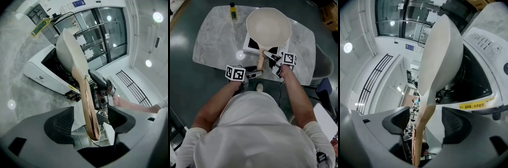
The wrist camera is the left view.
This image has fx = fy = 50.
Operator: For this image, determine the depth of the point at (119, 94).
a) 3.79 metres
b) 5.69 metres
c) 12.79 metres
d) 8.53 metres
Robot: a
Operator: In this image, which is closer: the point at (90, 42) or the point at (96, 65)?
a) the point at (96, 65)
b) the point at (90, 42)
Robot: b
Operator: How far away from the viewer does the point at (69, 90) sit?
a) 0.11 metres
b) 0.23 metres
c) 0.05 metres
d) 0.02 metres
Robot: b
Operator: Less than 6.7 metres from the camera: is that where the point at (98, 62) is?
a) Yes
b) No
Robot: a
